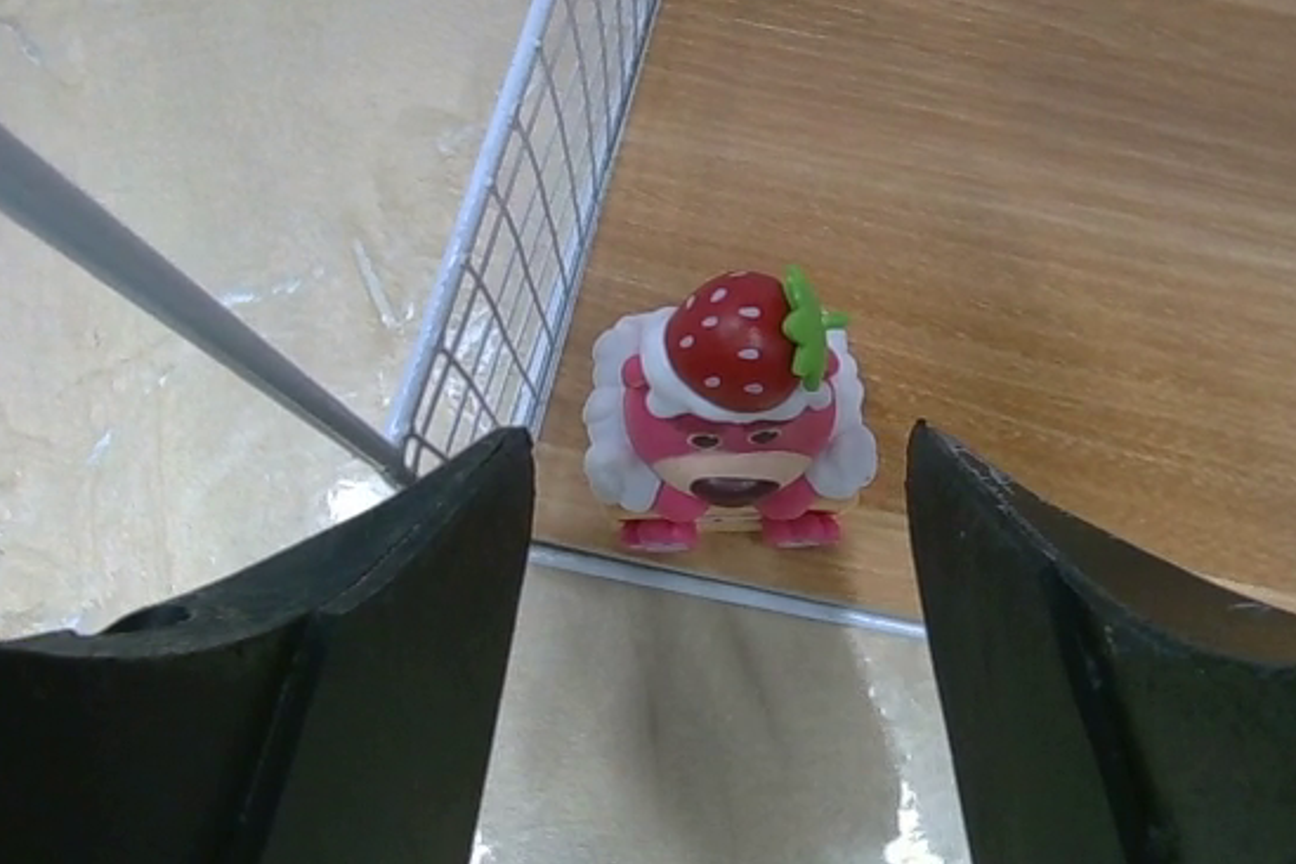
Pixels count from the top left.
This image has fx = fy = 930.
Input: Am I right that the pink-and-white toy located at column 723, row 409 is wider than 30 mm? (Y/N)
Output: Y
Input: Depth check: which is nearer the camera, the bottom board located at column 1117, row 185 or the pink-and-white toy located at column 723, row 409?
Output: the pink-and-white toy
